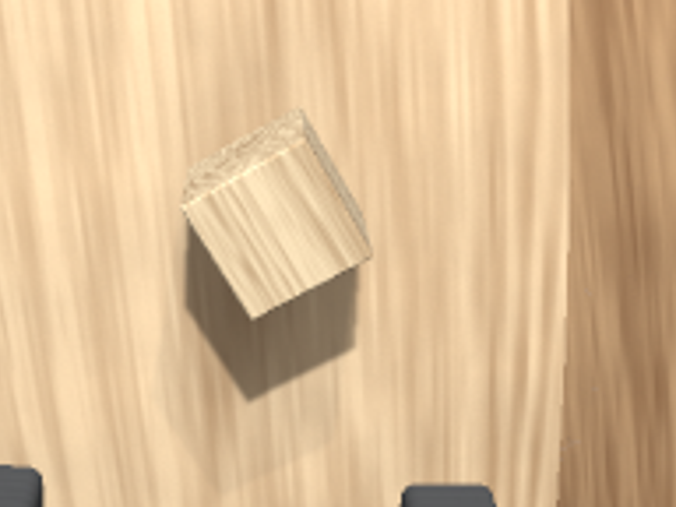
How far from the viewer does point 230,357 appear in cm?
37.7

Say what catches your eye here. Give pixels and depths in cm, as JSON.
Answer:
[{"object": "block", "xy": [276, 213], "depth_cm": 31.8}]

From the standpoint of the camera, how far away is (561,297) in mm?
377

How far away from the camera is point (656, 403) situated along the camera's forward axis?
15.55 inches

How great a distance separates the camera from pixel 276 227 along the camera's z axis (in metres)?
0.32

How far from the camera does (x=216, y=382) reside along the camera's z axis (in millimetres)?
380
